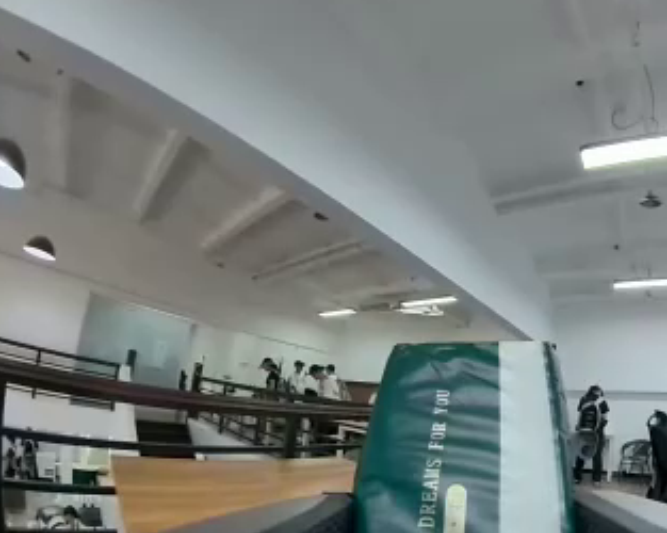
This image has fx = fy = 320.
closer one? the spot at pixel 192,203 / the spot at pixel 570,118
the spot at pixel 570,118
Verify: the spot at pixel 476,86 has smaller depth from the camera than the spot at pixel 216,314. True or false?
true
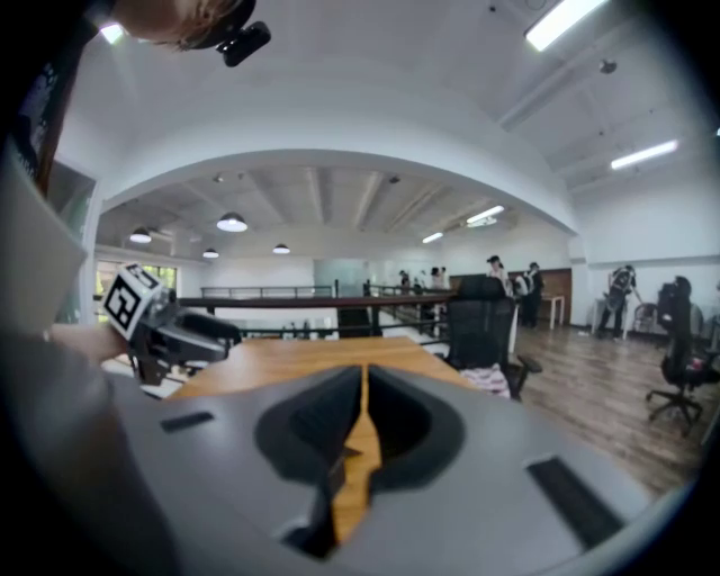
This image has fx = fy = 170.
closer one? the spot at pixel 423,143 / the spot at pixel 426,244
the spot at pixel 423,143
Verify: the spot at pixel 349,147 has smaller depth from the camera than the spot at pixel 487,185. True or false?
true
